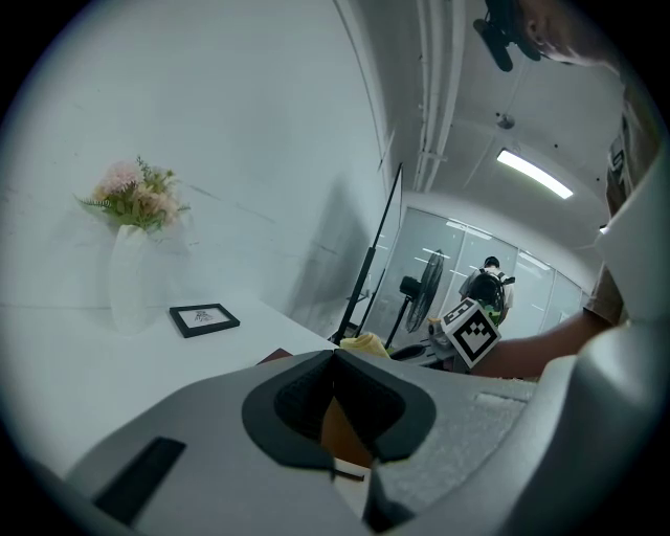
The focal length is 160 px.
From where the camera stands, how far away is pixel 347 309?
859 millimetres

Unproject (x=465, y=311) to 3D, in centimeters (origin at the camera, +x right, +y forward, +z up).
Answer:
(18.1, 17.9, -6.1)

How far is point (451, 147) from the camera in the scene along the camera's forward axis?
6.582 feet

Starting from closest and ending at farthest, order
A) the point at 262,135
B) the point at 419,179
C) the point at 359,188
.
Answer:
the point at 262,135 < the point at 359,188 < the point at 419,179

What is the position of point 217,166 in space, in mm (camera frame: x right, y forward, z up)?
(-302, 310, 259)

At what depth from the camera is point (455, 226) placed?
2.288 metres

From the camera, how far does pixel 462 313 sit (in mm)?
183

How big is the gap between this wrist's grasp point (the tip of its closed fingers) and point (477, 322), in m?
0.189

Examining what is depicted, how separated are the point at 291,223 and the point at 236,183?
29.5 centimetres

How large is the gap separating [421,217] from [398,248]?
700 mm

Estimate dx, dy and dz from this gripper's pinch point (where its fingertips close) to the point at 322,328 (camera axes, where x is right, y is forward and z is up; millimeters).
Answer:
(-128, 1415, -557)

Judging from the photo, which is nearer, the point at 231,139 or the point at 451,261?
the point at 231,139

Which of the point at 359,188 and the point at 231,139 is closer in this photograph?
the point at 231,139

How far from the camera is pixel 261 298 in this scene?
636 millimetres

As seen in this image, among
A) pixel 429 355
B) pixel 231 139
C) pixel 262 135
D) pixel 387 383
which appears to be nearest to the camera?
pixel 387 383

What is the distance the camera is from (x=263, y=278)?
611 millimetres

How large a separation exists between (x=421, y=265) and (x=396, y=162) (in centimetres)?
166.4

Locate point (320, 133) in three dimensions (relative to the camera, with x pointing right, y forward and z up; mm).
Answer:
(-63, 581, 601)

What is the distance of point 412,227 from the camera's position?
8.271 ft

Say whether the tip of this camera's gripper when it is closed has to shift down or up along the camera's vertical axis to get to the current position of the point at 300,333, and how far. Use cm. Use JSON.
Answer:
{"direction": "down", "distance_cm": 16.5}

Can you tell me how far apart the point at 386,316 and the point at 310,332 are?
2380 mm

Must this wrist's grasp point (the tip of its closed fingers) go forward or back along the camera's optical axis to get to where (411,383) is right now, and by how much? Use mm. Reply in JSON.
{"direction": "back", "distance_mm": 52}

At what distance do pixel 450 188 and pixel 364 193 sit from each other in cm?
221.5

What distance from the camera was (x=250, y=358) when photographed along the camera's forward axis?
297 millimetres

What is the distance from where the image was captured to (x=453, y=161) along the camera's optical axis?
217.4cm

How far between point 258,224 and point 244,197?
0.106 metres

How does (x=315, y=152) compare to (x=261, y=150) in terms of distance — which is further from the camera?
(x=315, y=152)
